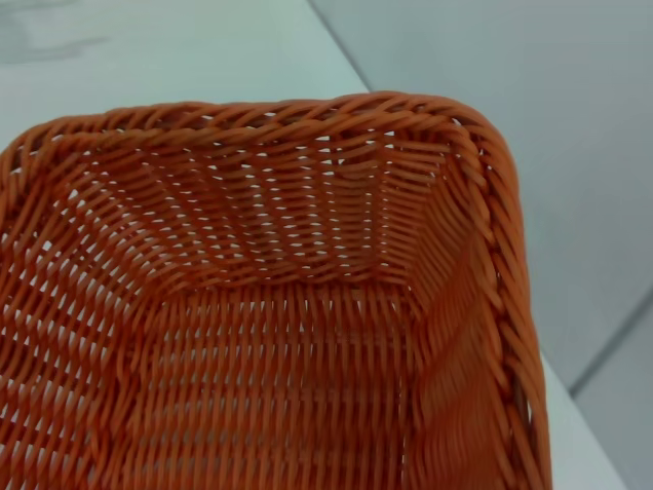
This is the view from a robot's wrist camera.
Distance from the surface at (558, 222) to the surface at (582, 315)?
approximately 5.2 cm

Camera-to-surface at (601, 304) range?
approximately 31.9 cm

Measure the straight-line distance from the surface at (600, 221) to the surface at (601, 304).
approximately 4.5 cm

